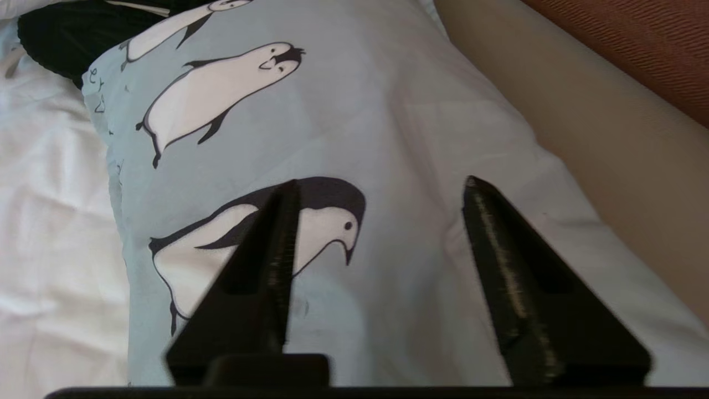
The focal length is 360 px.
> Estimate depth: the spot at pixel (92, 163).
39.3 cm
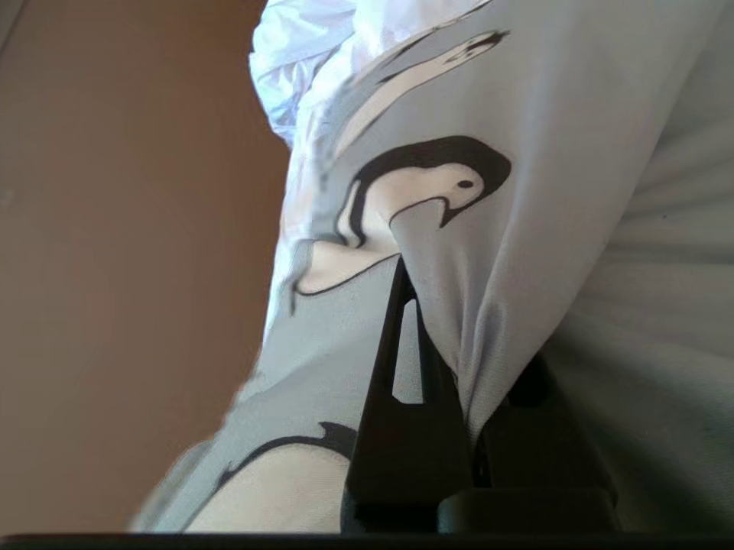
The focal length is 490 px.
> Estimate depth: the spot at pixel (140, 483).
148.1 cm
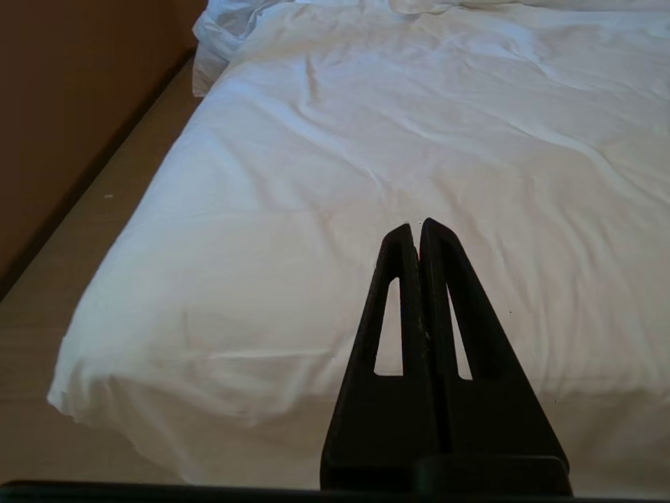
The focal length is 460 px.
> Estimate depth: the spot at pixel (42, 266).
139.0 cm
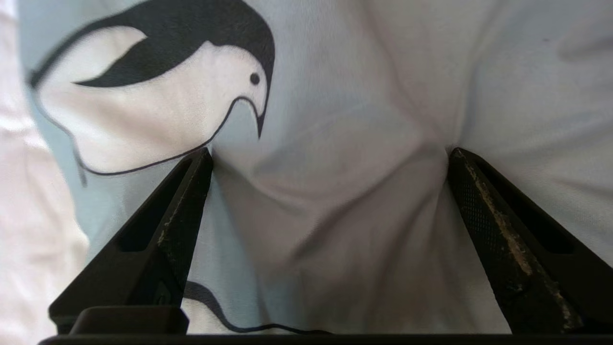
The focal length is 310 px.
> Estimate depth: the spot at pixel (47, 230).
26.5 cm
